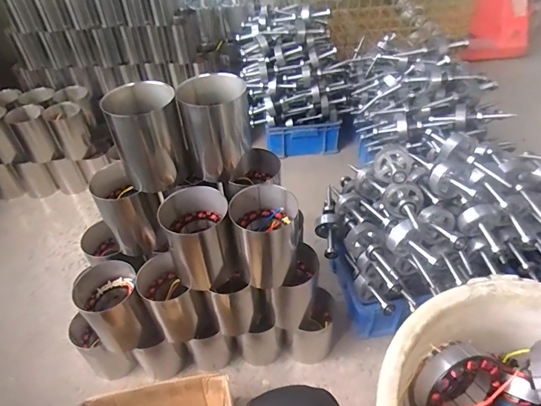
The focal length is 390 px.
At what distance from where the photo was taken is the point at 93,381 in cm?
92.8

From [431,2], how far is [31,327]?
2141mm

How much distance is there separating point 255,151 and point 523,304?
51.0 centimetres

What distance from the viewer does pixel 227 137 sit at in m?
0.710

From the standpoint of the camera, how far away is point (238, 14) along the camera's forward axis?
160.1 centimetres

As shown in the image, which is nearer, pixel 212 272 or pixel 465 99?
pixel 212 272

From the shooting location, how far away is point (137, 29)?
130.7cm

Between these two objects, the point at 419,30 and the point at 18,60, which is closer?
the point at 18,60

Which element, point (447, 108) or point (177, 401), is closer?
point (177, 401)

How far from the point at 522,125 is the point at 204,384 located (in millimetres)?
1731

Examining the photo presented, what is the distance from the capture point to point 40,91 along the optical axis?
4.512 feet

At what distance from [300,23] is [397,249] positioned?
925 millimetres

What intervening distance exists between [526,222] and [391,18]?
1454 millimetres

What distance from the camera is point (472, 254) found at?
0.862 meters

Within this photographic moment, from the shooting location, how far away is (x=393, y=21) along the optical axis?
1.978m

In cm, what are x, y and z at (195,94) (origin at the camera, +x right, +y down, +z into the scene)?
(-14.1, -20.3, 72.8)

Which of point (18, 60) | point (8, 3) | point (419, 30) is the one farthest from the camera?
point (419, 30)

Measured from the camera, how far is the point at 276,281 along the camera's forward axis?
0.757m

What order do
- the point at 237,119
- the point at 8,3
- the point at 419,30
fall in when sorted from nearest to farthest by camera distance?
the point at 237,119 < the point at 8,3 < the point at 419,30

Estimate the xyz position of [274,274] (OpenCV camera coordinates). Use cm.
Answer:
(0.8, 13.8, 74.4)

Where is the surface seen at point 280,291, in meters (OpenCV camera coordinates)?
(0.020, 0.183, 0.798)

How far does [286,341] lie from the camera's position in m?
0.945

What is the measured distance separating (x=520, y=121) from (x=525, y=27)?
2.264 ft
